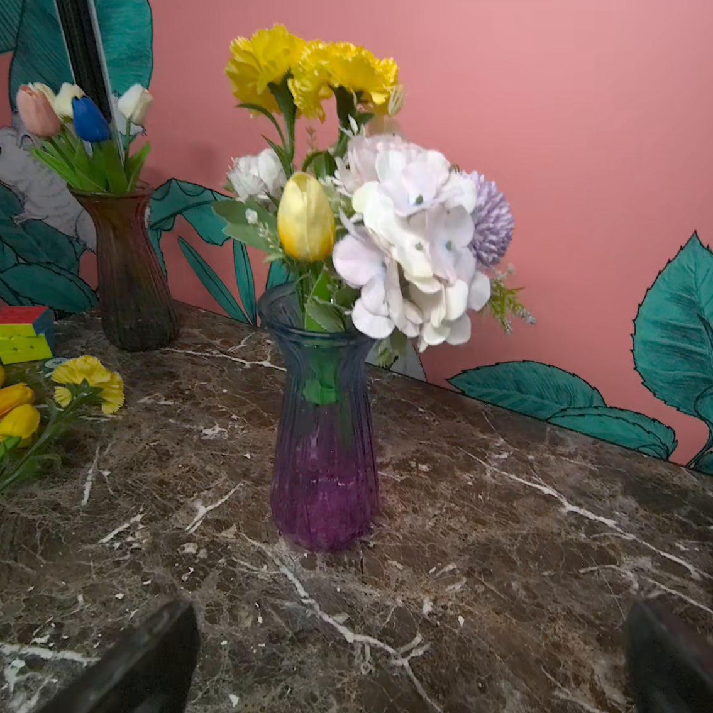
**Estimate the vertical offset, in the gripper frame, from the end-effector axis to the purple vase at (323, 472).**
Down by 0.137 metres

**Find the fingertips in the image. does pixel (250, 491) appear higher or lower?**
Higher

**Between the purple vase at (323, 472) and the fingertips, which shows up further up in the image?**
The purple vase at (323, 472)

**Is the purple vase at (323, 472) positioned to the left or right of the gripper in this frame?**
Left

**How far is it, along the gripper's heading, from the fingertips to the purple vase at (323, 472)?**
0.221 metres

